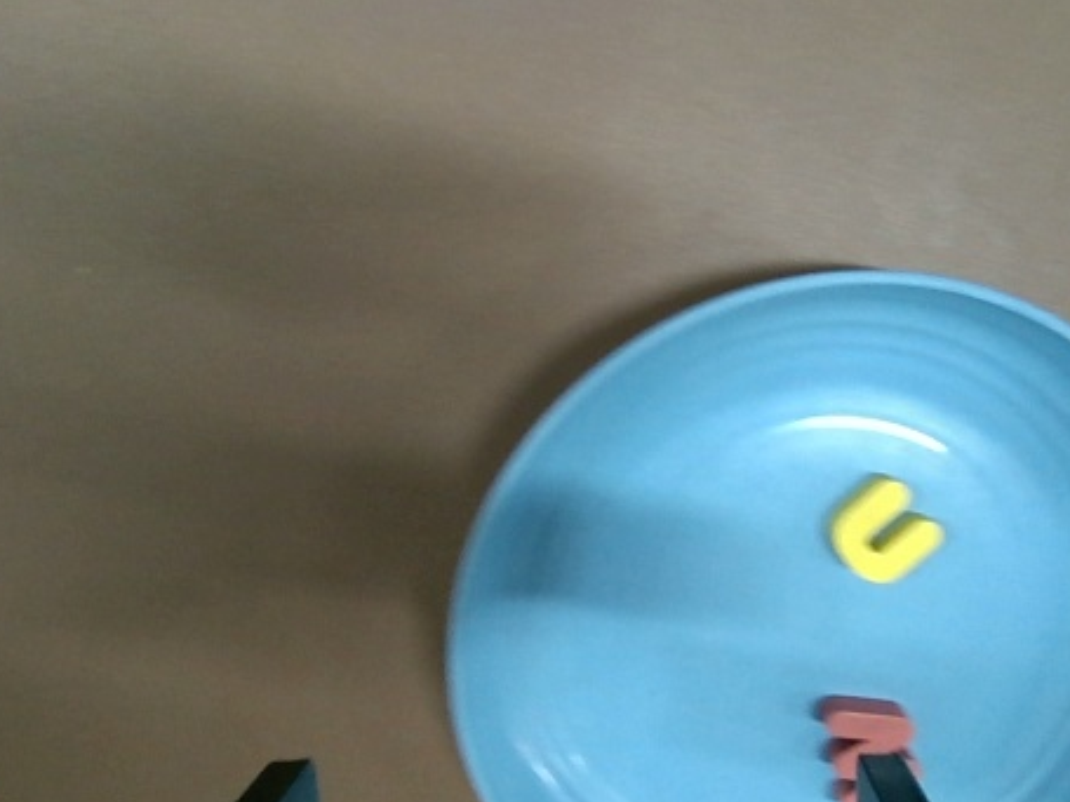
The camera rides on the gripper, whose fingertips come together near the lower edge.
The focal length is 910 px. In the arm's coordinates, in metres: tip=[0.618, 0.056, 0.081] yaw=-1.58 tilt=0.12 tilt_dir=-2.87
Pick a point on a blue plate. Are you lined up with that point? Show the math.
Blue plate: at (657, 607)
Spot straight below the gripper: (594, 595)
Error right in the image ≈ 0.016 m
Error up in the image ≈ -0.005 m
Image right, in the arm's axes = (cos(yaw), sin(yaw)) = (cos(-1.58), sin(-1.58)) = (-0.009, -1.000)
Image up, in the arm's axes = (-sin(yaw), cos(yaw)) = (1.000, -0.009)
Move = error right × image right + error up × image up = 0.016 × (-0.009, -1.000) + (-0.005) × (1.000, -0.009) = (-0.005, -0.016) m
New position = tip + move = (0.618, 0.056) + (-0.005, -0.016) = (0.613, 0.040) m
Distance to move = √((-0.005)² + (-0.016)²) = 0.017 m
Lined up (within 0.02 m)? 0.017 < 0.02, so yes
